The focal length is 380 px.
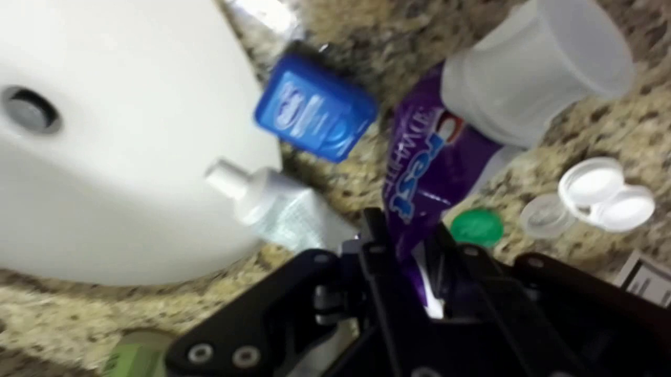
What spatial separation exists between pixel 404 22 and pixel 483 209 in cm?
12.8

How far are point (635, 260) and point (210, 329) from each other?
290 millimetres

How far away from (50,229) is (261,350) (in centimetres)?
29.5

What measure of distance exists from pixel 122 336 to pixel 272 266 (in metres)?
0.19

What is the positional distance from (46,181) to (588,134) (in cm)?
33.7

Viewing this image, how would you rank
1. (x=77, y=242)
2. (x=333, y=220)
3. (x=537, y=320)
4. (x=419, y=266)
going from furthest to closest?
(x=77, y=242) → (x=333, y=220) → (x=419, y=266) → (x=537, y=320)

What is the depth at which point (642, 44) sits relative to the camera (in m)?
0.17

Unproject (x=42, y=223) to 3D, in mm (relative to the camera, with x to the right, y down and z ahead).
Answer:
(-223, 26, 293)

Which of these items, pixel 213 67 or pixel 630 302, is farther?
pixel 213 67

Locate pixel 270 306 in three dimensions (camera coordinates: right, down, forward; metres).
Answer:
(-0.016, 0.029, 0.097)

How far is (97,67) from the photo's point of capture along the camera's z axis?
0.20m

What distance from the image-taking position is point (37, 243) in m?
0.31

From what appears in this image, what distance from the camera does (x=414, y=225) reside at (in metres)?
0.14

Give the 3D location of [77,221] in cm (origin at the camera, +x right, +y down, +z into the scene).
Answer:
(-19.5, 2.4, 29.1)

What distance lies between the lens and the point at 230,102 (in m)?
0.20

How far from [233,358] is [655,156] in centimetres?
23.7

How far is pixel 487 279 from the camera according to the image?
104mm

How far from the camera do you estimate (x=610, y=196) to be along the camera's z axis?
0.22 metres

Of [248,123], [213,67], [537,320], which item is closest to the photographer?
[537,320]

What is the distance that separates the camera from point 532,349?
76 mm

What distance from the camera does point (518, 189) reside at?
0.742ft

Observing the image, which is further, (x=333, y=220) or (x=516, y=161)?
(x=333, y=220)

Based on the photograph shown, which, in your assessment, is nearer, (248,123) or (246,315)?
(246,315)
